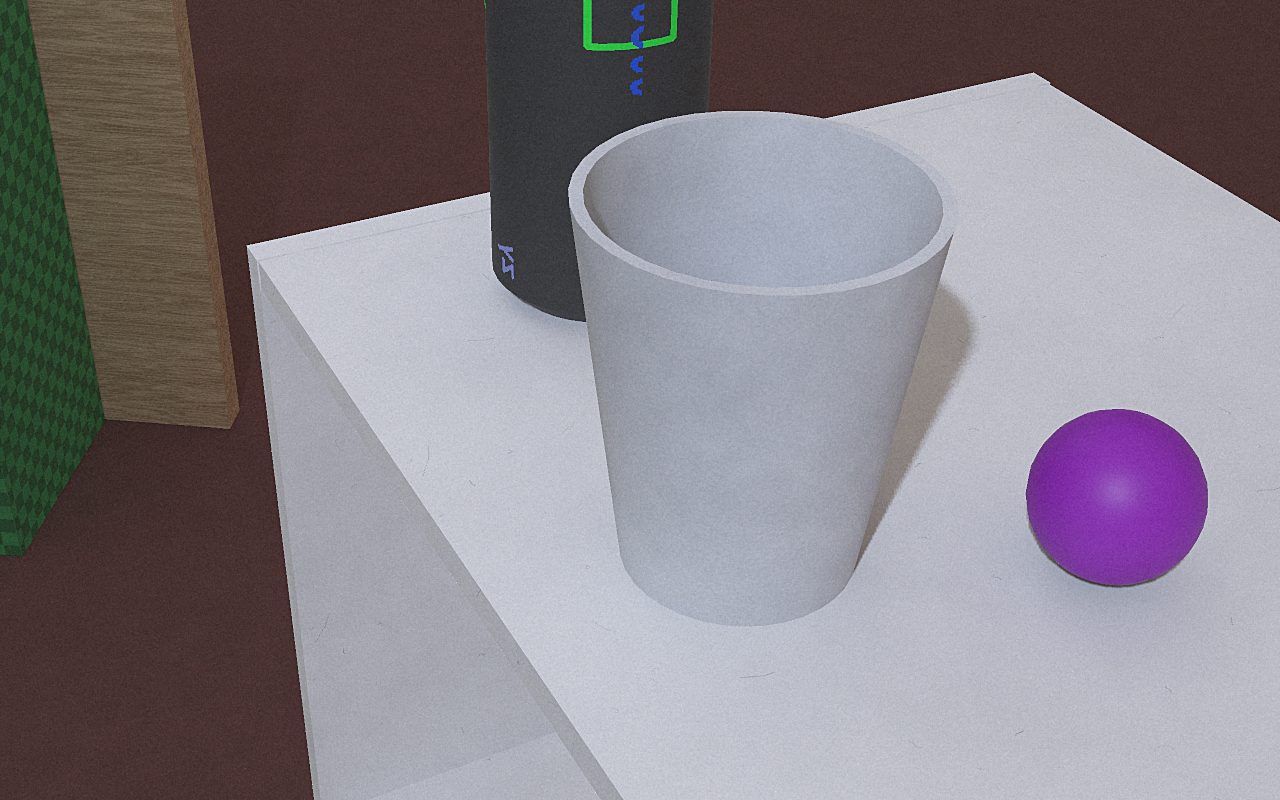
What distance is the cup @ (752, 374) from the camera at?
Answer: About 33.4 cm from the camera.
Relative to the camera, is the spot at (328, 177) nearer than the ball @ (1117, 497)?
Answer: No.
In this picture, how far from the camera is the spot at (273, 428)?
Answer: About 54.8 cm from the camera.
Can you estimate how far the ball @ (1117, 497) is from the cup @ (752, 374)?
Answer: Roughly 9.4 cm in a straight line.
